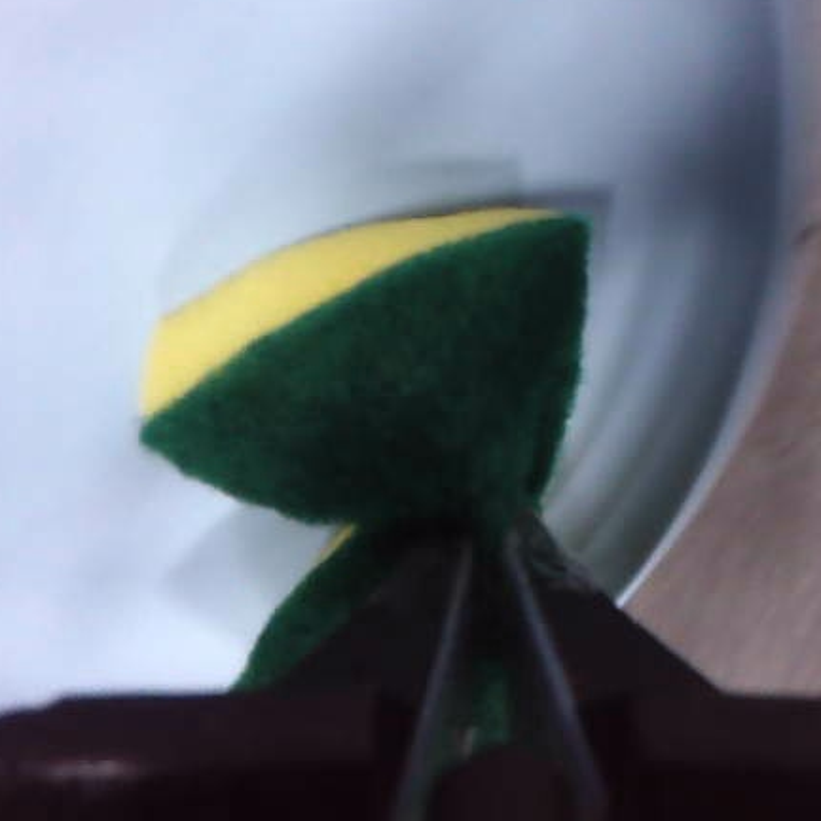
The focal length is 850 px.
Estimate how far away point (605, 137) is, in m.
0.182
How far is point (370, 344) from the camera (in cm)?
13.8
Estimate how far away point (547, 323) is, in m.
0.141
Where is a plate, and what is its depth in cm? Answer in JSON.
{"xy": [57, 139], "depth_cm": 16.3}
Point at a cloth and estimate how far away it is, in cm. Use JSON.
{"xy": [399, 368], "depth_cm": 13.5}
